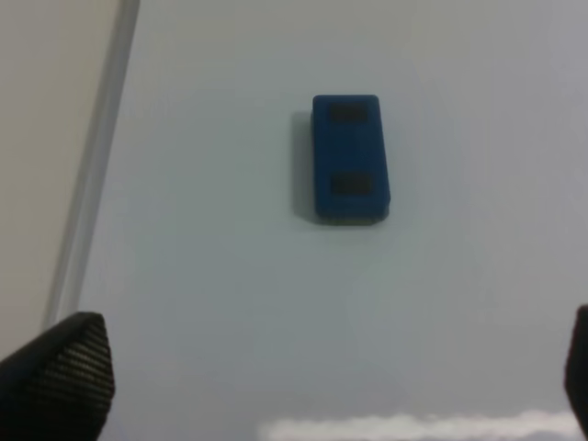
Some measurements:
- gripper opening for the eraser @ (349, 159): 55 mm.
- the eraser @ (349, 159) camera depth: 416 mm.
